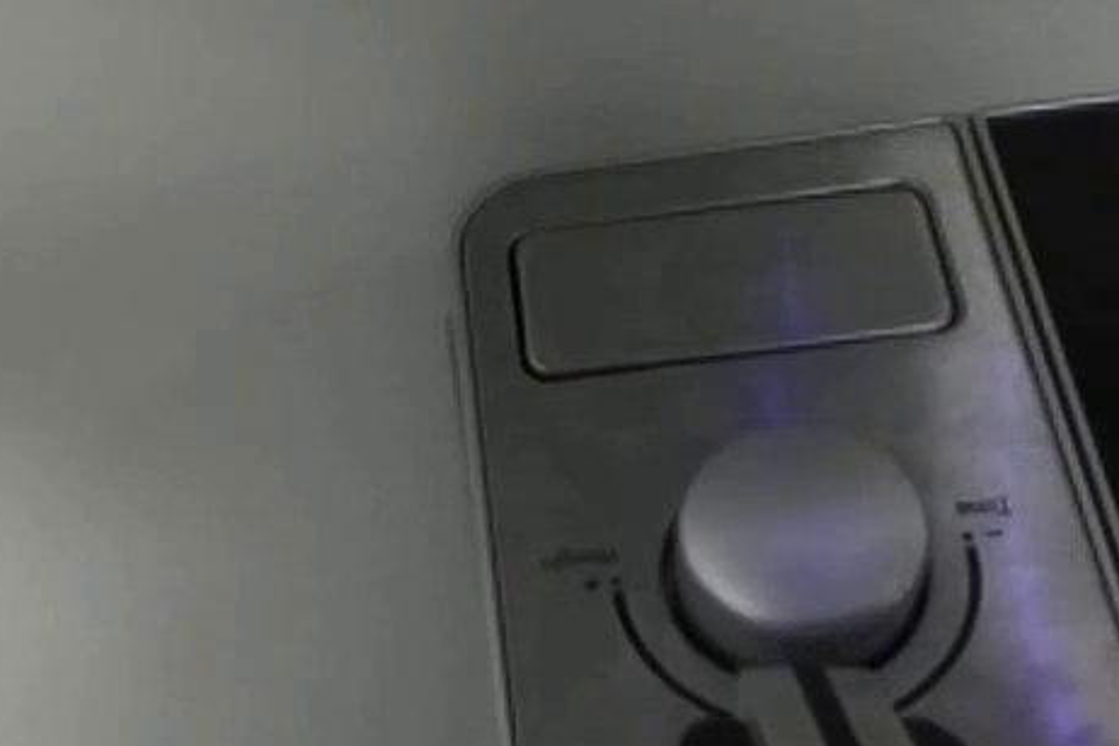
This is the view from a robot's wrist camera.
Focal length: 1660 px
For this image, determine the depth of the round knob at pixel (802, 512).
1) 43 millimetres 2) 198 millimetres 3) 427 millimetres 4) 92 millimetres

2)

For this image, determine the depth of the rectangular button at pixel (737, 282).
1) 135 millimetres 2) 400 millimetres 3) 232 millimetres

3)

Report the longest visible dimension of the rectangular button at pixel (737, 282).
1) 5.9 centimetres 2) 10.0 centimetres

1)

